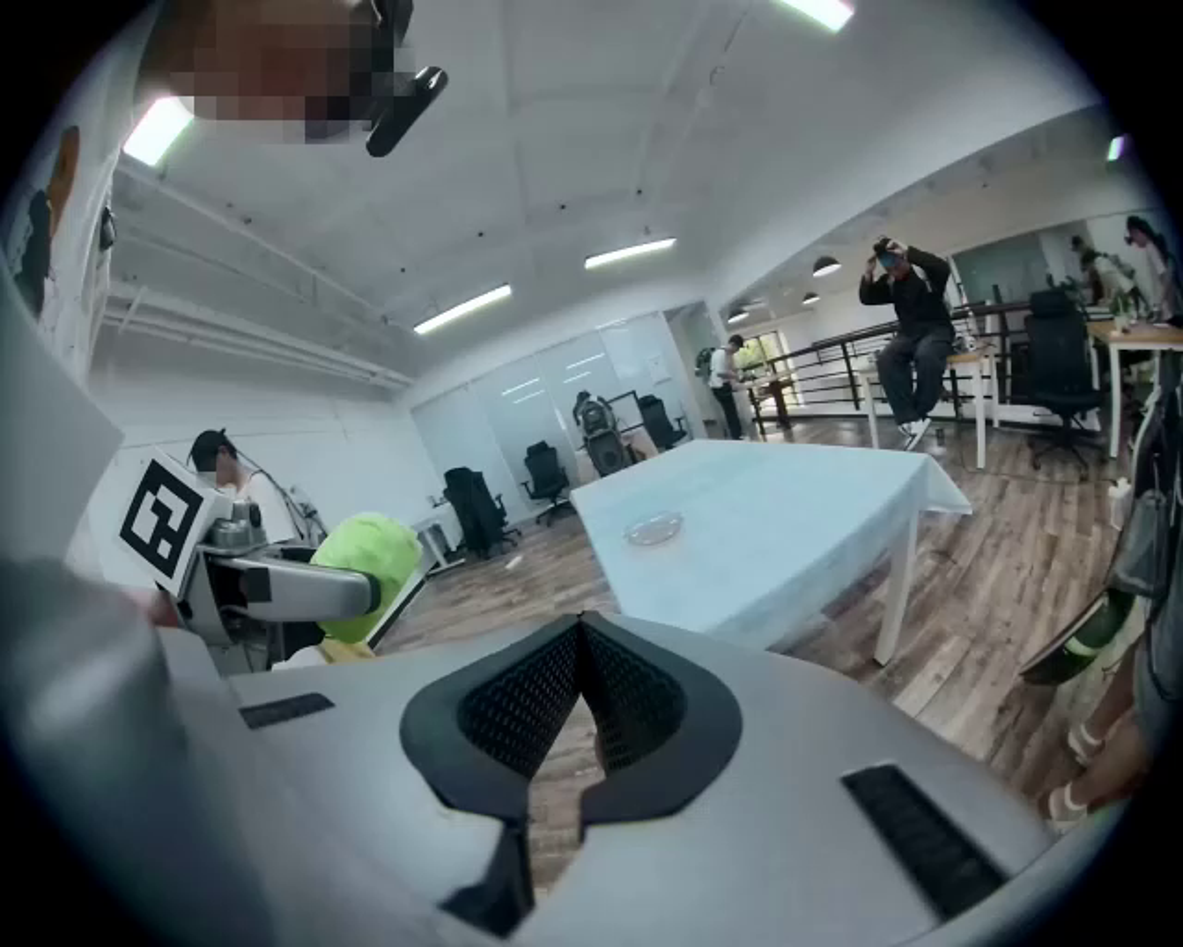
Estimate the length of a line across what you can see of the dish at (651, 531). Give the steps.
True size ~ 14.3 cm
Edges: (629, 542), (680, 520)
Size in pixels = sqrt((680 - 629)**2 + (542 - 520)**2) = 56 px
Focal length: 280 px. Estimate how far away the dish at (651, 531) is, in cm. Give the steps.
Depth = focal length * true size / size in pixels = 280 * 14.3 / 56 = 71.5 cm
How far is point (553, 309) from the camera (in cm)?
390.3
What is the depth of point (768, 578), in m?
0.379
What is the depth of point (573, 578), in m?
2.104
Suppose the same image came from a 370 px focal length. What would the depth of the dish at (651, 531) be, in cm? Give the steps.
Depth = focal length * true size / size in pixels = 370 * 14.3 / 56 = 94.5 cm
